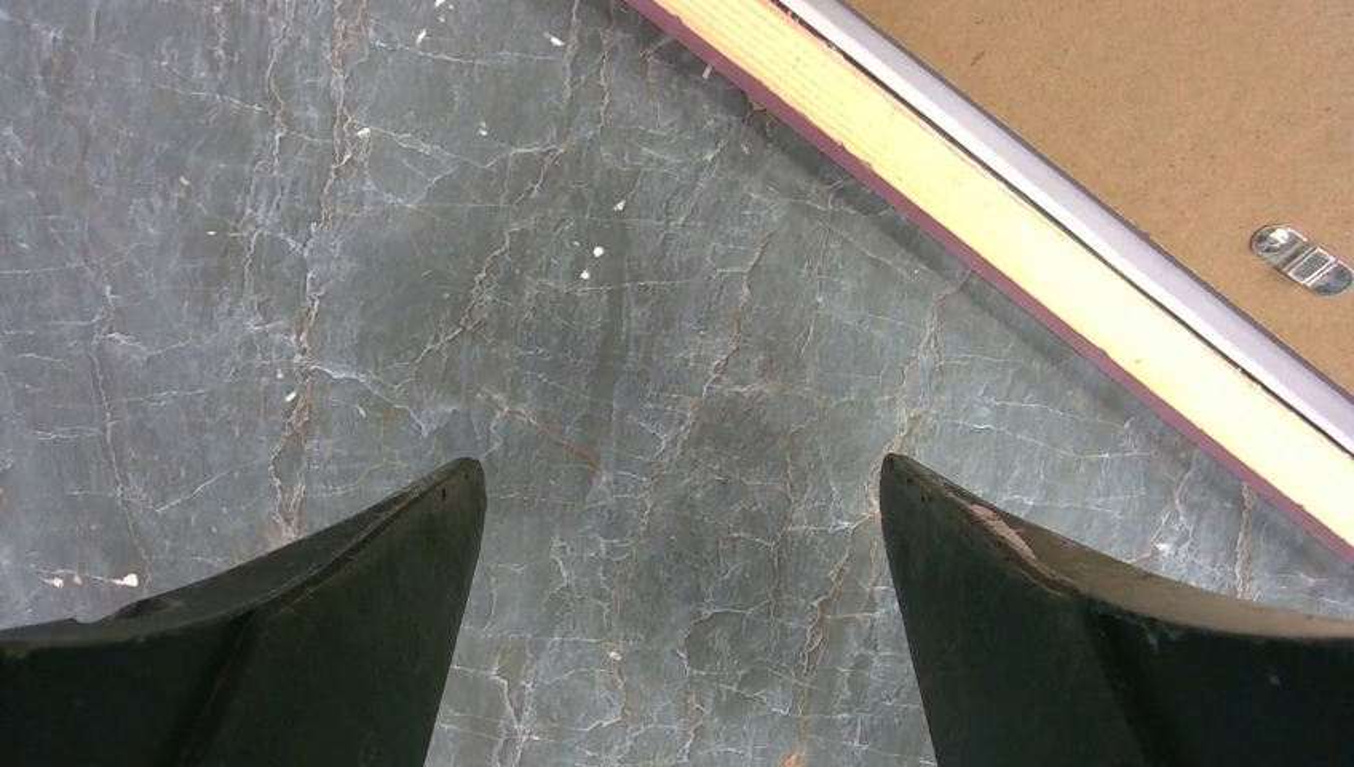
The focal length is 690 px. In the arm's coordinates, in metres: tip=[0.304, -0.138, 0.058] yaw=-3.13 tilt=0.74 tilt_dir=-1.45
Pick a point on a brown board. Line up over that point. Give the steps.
Brown board: at (1182, 99)
Spot straight below the gripper: (698, 425)
Offset right in the picture ≈ 0.124 m
Offset up in the picture ≈ 0.085 m
Picture right, in the arm's axes = (cos(yaw), sin(yaw)) = (cos(-3.13), sin(-3.13)) = (-1.000, -0.012)
Picture up, in the arm's axes = (-sin(yaw), cos(yaw)) = (0.012, -1.000)
Move = offset right × picture right + offset up × picture up = 0.124 × (-1.000, -0.012) + 0.085 × (0.012, -1.000) = (-0.123, -0.086) m
Target = tip + move = (0.304, -0.138) + (-0.123, -0.086) = (0.181, -0.224) m
Length of the move = √((-0.123)² + (-0.086)²) = 0.150 m
Lined up before moving (within 0.02 m)? 0.150 ≥ 0.02, so no
